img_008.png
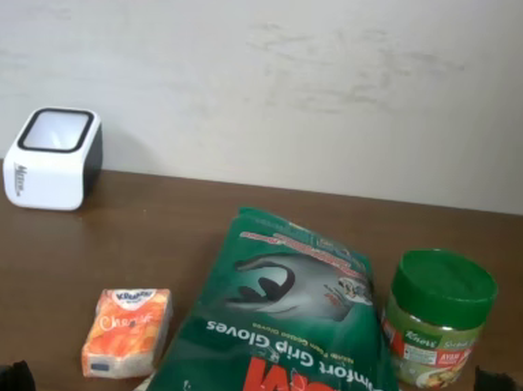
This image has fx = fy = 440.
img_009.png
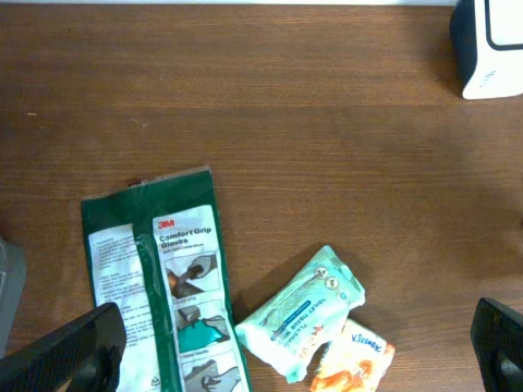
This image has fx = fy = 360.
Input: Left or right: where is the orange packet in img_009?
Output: right
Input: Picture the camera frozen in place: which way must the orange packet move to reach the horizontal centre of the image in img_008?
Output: right
